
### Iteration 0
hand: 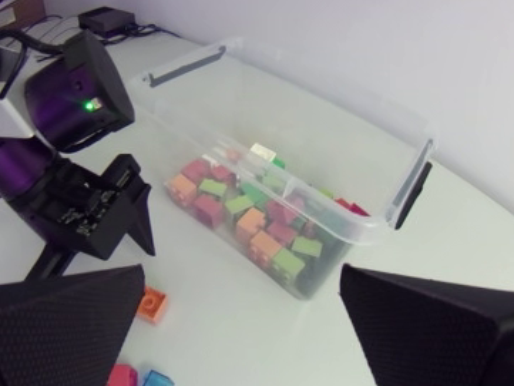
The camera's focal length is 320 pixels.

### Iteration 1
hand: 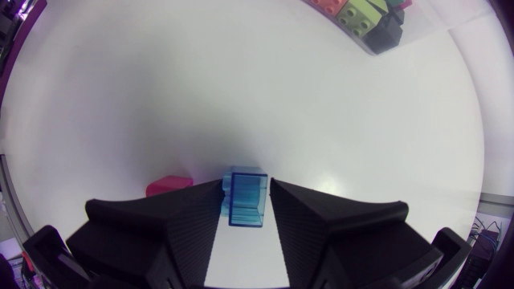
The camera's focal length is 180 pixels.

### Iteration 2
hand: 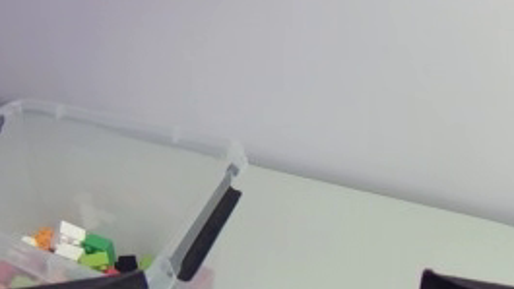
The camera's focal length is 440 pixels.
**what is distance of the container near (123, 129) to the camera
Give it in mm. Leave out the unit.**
413

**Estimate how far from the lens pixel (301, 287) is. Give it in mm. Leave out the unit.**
464

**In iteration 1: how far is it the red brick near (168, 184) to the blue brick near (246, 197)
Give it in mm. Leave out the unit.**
45

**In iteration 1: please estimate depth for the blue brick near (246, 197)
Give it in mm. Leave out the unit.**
92

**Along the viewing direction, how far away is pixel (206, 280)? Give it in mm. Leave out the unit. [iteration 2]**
422

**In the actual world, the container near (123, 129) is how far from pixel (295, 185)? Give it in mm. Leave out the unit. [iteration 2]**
297

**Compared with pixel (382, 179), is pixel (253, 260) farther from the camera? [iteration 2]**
No.

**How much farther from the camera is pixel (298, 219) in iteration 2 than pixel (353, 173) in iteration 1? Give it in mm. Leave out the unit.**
437

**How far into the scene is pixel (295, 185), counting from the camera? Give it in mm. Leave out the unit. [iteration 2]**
633

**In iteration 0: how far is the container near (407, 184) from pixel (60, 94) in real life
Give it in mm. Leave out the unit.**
255

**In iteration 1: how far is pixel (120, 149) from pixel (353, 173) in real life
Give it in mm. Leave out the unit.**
188

